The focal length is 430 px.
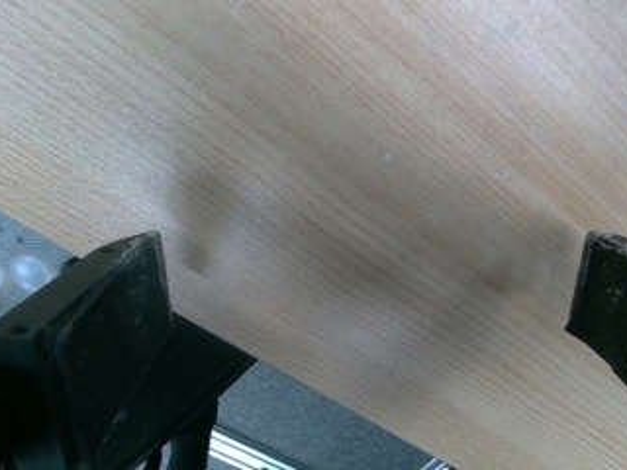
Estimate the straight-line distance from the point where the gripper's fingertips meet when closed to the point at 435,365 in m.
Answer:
0.04

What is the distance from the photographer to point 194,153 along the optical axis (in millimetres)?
97

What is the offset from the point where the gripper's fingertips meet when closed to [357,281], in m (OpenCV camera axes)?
(-0.006, 0.005, -0.004)

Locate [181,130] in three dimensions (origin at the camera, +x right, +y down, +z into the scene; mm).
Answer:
(-28, -23, 95)

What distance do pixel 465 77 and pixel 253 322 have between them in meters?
0.08

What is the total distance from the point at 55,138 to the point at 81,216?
1.8cm

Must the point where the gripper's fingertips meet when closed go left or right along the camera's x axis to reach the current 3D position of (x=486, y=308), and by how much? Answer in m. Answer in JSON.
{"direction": "right", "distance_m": 0.028}

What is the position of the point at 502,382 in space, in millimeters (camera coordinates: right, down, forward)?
(54, 42, 118)

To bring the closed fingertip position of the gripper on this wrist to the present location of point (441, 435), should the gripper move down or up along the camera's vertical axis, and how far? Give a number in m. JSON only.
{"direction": "down", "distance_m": 0.055}

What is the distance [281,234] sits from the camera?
4.07 inches

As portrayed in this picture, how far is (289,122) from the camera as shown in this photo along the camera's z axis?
92 millimetres

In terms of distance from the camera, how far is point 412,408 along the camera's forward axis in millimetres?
124

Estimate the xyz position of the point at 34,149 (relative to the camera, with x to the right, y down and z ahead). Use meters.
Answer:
(-0.062, -0.019, 0.099)

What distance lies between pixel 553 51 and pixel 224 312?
9.7 cm

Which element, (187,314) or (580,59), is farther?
(187,314)

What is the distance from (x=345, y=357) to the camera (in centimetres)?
11.7

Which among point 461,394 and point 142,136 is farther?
point 461,394

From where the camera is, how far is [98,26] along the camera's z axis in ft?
0.28

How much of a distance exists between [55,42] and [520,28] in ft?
0.30

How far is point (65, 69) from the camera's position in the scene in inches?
3.58

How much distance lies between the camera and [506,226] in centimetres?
9.9

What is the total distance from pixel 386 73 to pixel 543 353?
8.6cm

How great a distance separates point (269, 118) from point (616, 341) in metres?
0.08

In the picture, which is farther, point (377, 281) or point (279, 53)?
point (377, 281)

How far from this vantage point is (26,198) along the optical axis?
104mm
